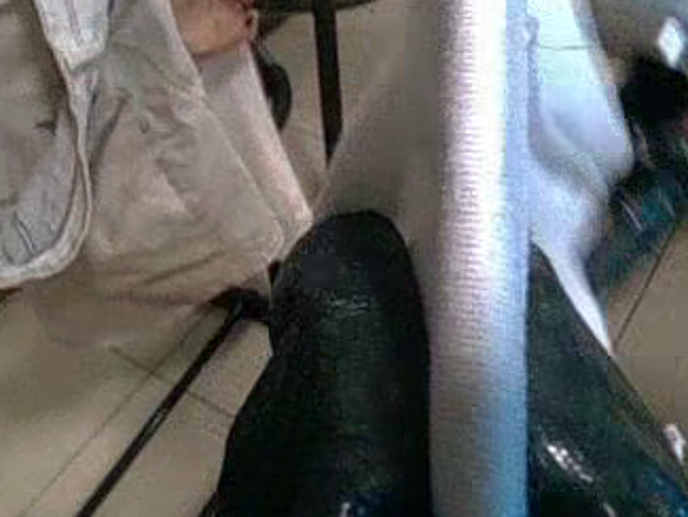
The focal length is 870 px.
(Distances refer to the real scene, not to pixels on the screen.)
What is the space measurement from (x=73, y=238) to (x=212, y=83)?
0.224 metres

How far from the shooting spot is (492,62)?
0.067 m

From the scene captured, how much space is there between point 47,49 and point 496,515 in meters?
0.658

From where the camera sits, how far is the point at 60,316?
3.071 ft

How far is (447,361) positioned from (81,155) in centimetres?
59.2

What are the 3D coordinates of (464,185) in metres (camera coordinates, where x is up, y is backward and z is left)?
(0.005, -0.065, -0.009)

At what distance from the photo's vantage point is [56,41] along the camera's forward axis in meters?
0.568

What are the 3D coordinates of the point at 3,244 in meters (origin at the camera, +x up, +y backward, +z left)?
(0.011, -0.690, 0.275)

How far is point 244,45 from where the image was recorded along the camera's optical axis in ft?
2.577

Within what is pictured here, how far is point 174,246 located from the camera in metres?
0.804

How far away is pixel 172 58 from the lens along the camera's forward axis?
2.238 feet

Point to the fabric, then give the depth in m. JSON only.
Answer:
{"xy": [475, 102], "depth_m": 0.066}

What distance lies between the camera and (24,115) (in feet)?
2.263

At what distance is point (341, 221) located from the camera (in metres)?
0.082
